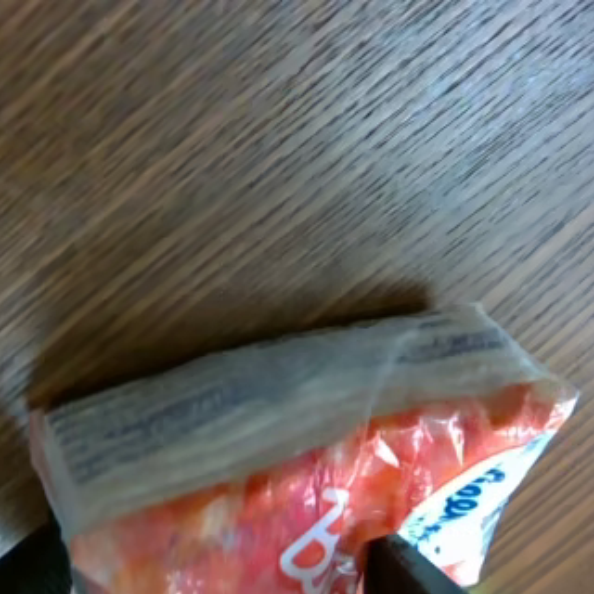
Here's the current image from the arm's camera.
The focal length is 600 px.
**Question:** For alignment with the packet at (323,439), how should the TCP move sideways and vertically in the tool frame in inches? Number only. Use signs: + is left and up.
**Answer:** [-0.6, +1.0]

